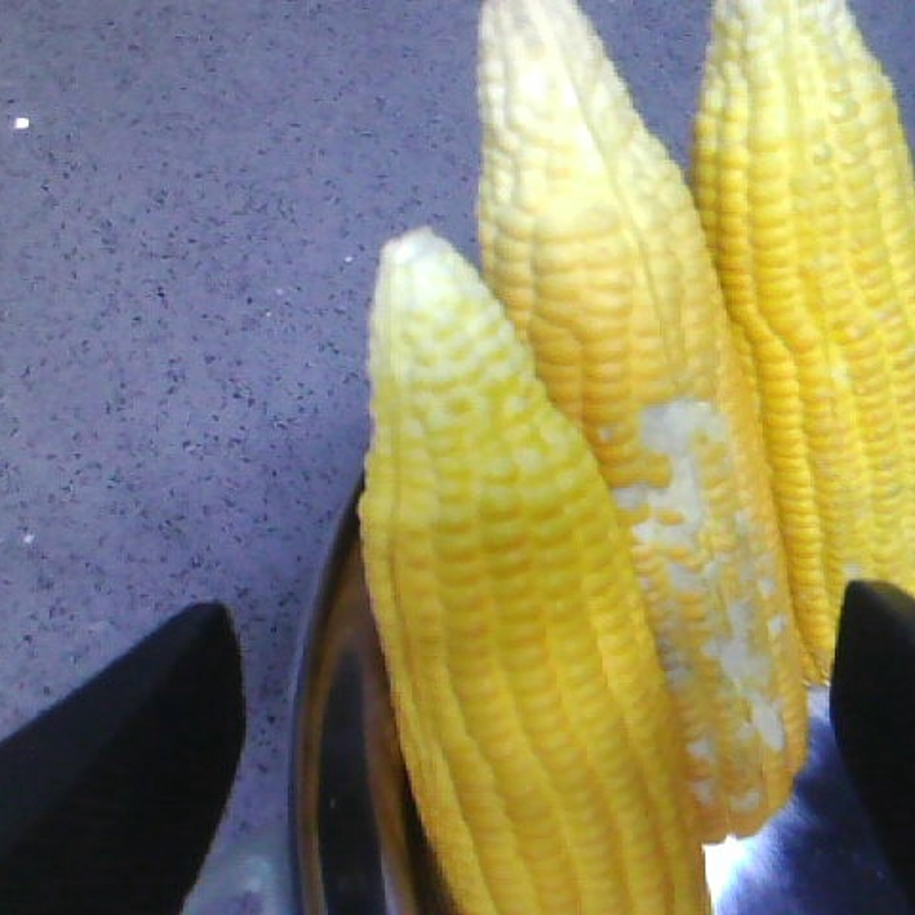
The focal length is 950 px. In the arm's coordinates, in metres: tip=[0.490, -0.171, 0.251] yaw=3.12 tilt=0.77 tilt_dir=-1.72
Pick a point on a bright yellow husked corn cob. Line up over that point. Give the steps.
Bright yellow husked corn cob: at (809, 201)
Going straight down, the gripper lands at: (509, 683)
Gap right in the image ≈ 0.051 m
Gap up in the image ≈ 0.085 m
Image right, in the arm's axes = (cos(yaw), sin(yaw)) = (cos(3.12), sin(3.12)) = (-1.000, 0.022)
Image up, in the arm's axes = (-sin(yaw), cos(yaw)) = (-0.022, -1.000)
Move = gap right × image right + gap up × image up = 0.051 × (-1.000, 0.022) + 0.085 × (-0.022, -1.000) = (-0.053, -0.084) m
New position = tip + move = (0.490, -0.171) + (-0.053, -0.084) = (0.437, -0.255) m
Distance to move = √((-0.053)² + (-0.084)²) = 0.099 m
Lined up before moving (within 0.02 m)? 0.099 ≥ 0.02, so no
